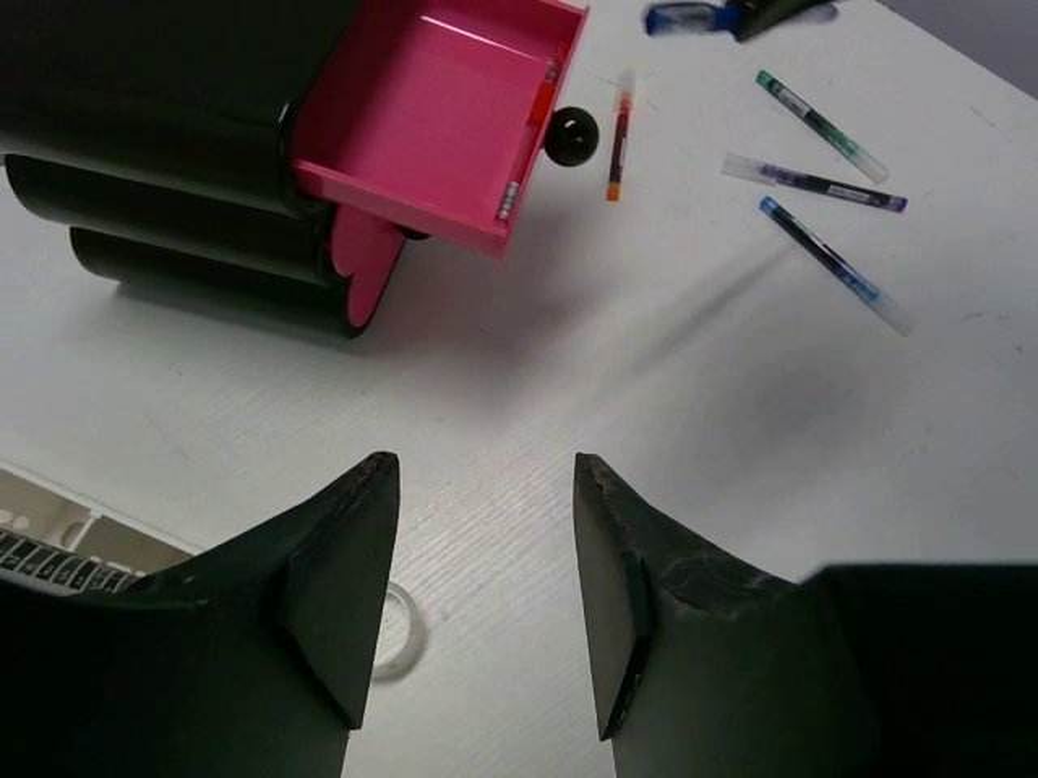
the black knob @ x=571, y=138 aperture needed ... 2.6 cm.
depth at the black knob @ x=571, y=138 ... 32.9 cm.
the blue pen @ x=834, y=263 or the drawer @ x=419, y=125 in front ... The drawer.
